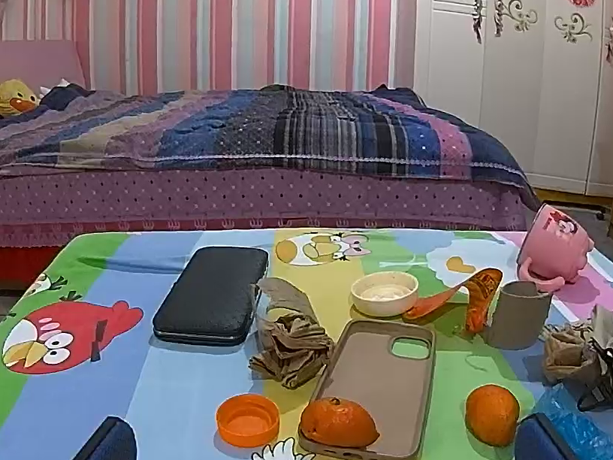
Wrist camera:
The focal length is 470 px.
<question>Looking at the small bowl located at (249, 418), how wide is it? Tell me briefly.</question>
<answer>That'd be about 1.6 inches.</answer>
